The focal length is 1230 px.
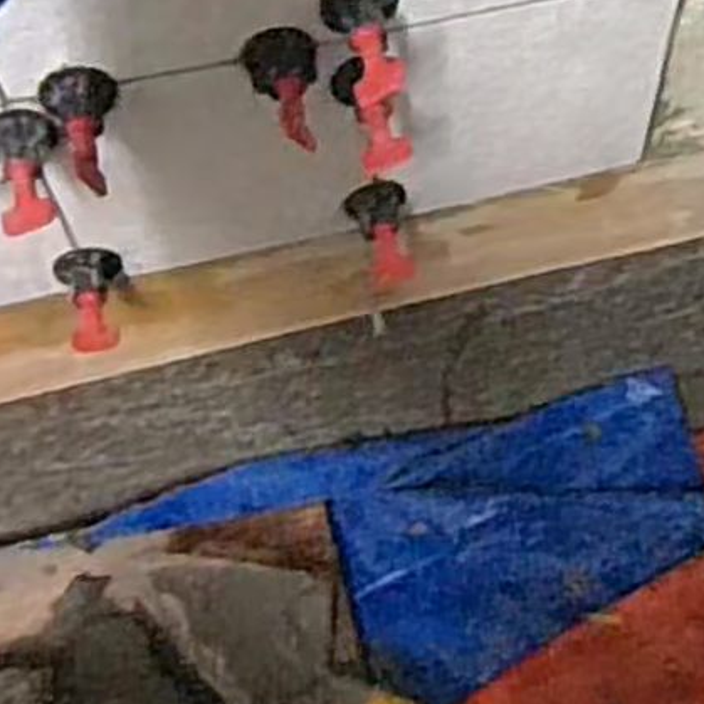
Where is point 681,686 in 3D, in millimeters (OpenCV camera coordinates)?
(247, 251, 908)

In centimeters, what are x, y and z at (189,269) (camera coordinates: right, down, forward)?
(-8.6, -4.4, 66.8)

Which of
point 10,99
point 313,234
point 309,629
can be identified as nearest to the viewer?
point 10,99

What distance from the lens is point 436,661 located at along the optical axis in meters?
0.945

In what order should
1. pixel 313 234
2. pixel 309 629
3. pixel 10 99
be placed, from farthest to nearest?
pixel 309 629 > pixel 313 234 > pixel 10 99

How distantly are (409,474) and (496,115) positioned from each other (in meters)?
0.427

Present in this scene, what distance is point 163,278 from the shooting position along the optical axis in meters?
0.671

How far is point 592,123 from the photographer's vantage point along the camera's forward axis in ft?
2.036

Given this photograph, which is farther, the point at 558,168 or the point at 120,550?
the point at 120,550

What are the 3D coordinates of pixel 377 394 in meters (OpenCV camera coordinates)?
(0.019, 0.031, 0.909)

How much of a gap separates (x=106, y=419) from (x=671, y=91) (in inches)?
16.90

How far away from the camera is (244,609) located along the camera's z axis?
90.7 cm

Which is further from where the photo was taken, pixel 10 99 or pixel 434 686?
pixel 434 686

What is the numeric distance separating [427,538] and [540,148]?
41.6 centimetres

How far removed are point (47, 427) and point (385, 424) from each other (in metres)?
0.248

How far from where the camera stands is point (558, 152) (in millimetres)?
637

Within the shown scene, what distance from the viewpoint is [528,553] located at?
960 mm

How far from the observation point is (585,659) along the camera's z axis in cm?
91.2

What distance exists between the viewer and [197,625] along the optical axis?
0.899 metres

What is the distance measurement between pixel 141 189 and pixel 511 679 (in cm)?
50.0

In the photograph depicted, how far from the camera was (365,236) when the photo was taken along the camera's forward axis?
66.4 centimetres

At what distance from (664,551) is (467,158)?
462 mm

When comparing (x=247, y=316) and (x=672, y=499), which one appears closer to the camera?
(x=247, y=316)
